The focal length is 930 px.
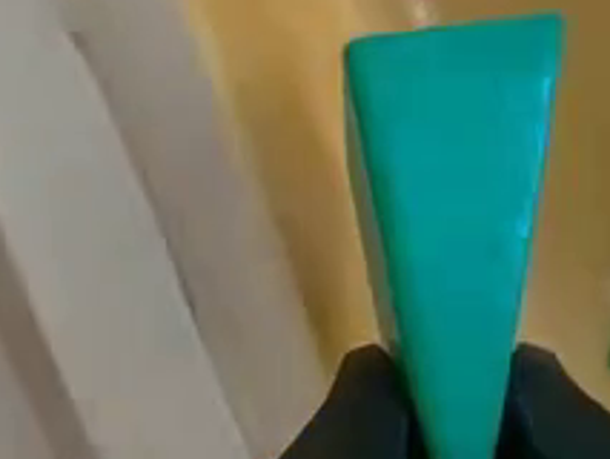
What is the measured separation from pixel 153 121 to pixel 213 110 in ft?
0.046

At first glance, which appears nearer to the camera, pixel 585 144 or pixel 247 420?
pixel 585 144

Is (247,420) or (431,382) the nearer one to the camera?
(431,382)

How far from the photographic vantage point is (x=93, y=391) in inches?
8.70

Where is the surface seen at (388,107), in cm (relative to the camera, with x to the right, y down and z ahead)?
(0.7, -1.1, 8.2)

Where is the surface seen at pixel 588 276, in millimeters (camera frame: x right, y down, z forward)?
(56, 9, 179)

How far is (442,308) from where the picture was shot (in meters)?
0.082

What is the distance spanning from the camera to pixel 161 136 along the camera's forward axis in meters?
0.201

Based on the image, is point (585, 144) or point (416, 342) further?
point (585, 144)

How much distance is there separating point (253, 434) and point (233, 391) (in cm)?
1.1

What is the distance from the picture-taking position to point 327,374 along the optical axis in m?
0.203

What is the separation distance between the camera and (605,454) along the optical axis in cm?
7.6

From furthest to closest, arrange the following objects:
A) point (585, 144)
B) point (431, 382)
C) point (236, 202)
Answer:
point (236, 202) → point (585, 144) → point (431, 382)

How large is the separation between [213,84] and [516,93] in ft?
0.396

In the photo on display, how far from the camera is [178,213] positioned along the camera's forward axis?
0.204 meters

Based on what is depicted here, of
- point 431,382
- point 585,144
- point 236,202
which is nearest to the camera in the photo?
point 431,382

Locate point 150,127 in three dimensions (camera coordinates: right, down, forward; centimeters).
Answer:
(-3.2, -2.2, 20.1)

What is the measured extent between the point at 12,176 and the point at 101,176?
2.2 cm

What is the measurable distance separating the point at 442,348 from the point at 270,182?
11.8cm

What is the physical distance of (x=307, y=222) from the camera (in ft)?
0.642

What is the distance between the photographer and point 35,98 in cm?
20.7

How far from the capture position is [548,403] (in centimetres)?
8.7
